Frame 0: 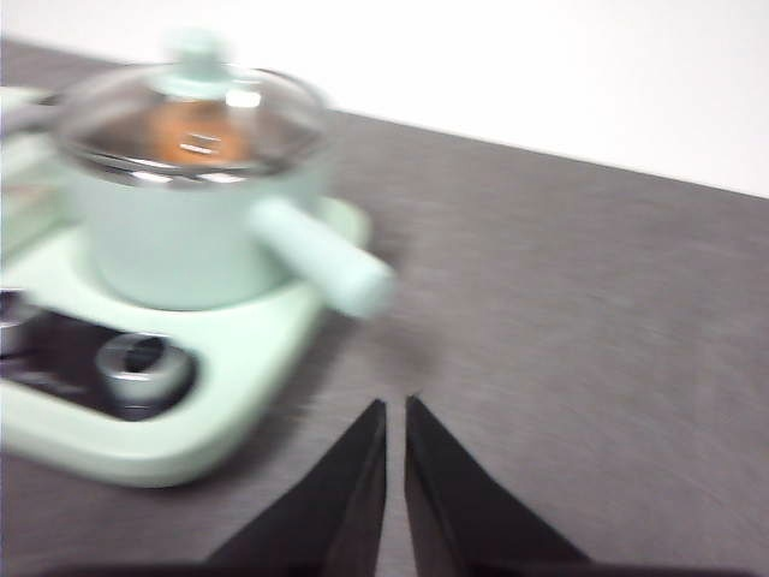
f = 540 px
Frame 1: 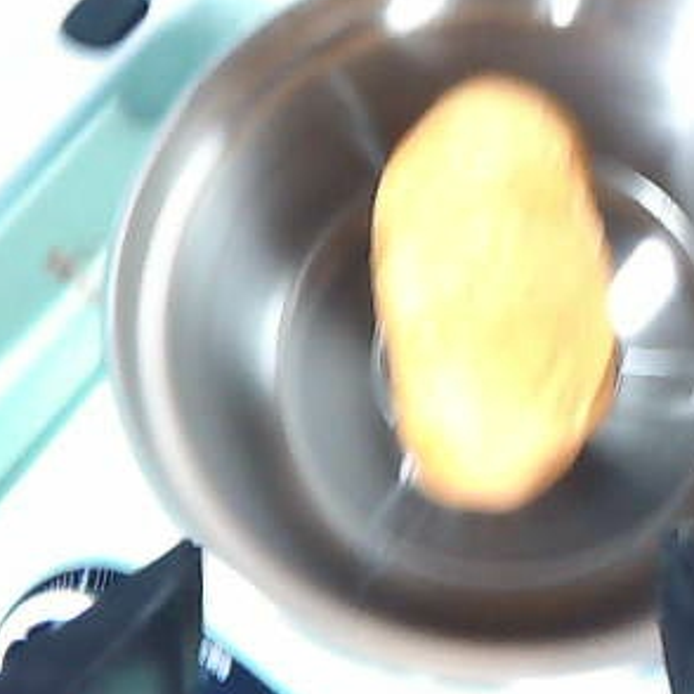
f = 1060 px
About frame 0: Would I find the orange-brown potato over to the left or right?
Left
